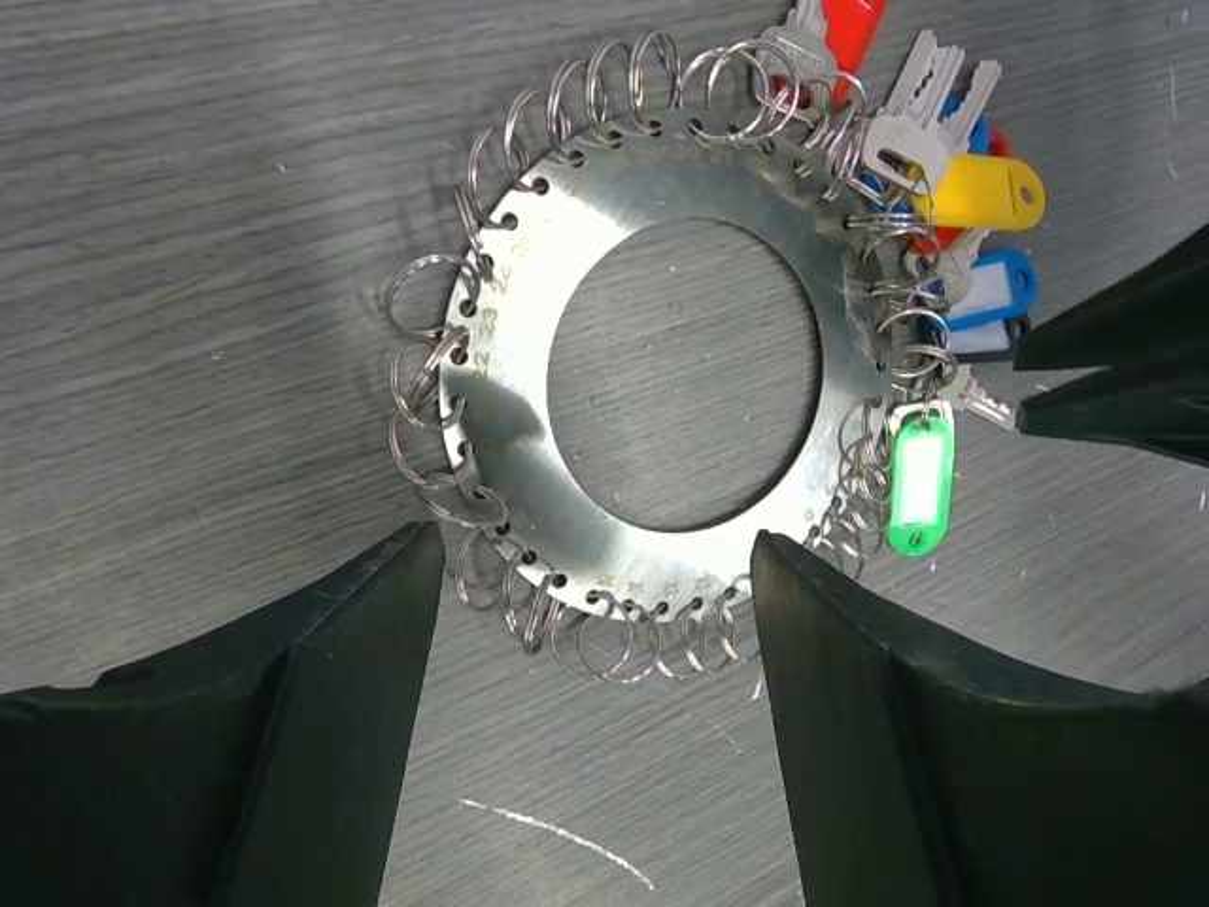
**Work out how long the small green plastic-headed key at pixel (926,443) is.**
approximately 5.1 centimetres

